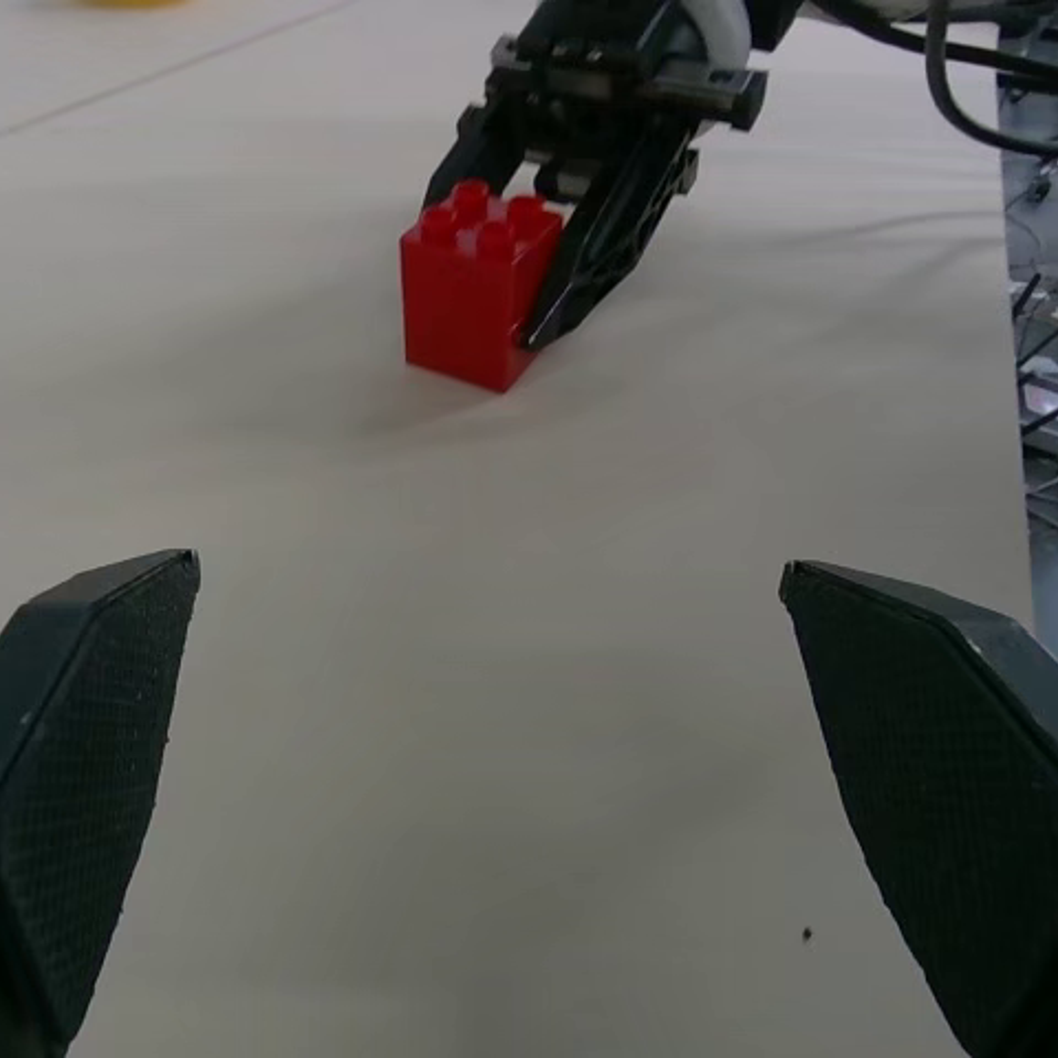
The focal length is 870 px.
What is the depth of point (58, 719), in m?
0.07
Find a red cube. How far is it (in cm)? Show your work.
Location: (477, 287)
Opposite edges: (445, 374), (491, 195)
Apparent size = √((491 − 445)² + (374 − 195)²) = 185 px
Actual size ≈ 5.0 cm
Distance from the camera = focal length × actual size / apparent size = 870 × 5.0 / 185 = 23.5 cm
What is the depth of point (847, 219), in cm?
33.7
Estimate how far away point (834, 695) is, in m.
0.09
